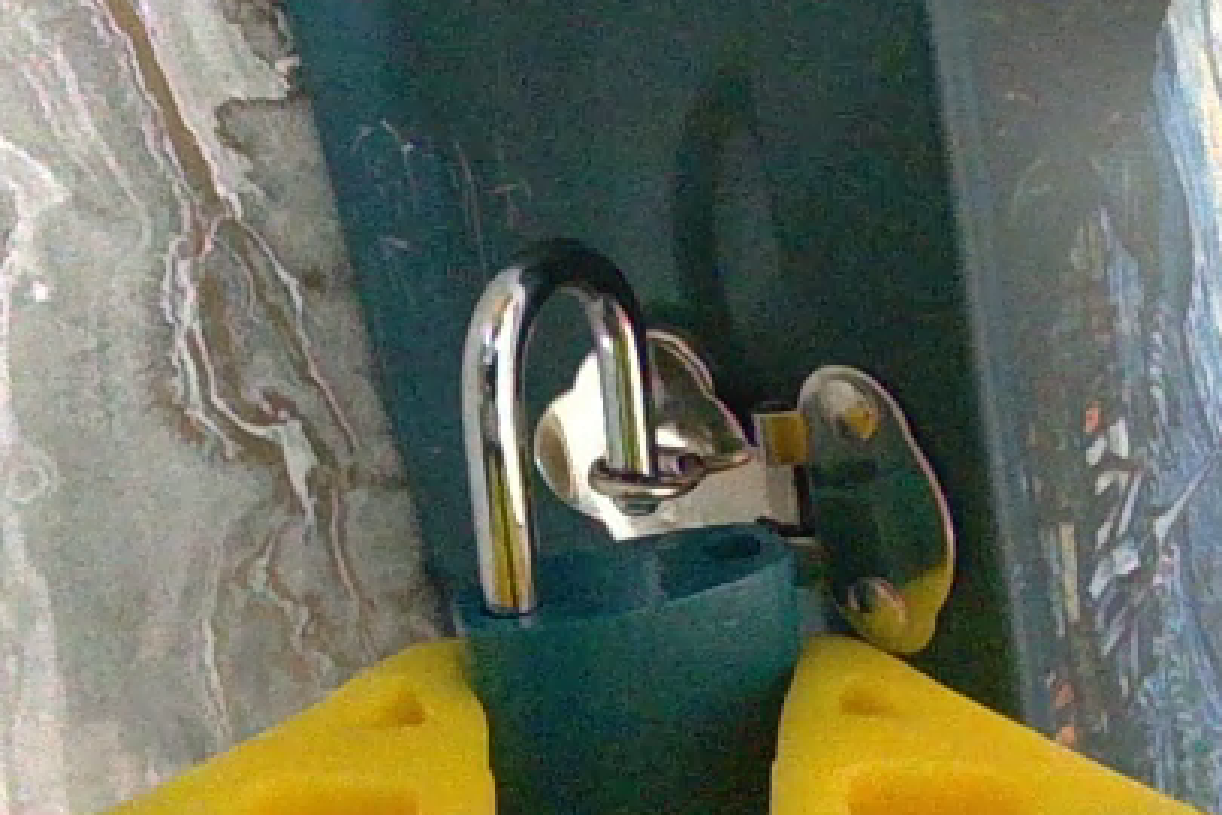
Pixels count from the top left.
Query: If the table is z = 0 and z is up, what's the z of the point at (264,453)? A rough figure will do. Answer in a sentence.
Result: Measured up from the table, the point at (264,453) is at 0 cm.
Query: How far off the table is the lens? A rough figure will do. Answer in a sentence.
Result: The camera is 11 cm above the table.
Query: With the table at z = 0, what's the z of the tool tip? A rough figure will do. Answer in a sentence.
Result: The fingertips are 5 cm off the table.
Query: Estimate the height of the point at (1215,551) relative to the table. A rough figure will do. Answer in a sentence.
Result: Relative to the table, the height of the point at (1215,551) is 7 cm.
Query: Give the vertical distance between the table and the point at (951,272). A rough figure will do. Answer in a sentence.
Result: The point at (951,272) is 7 cm above the table.
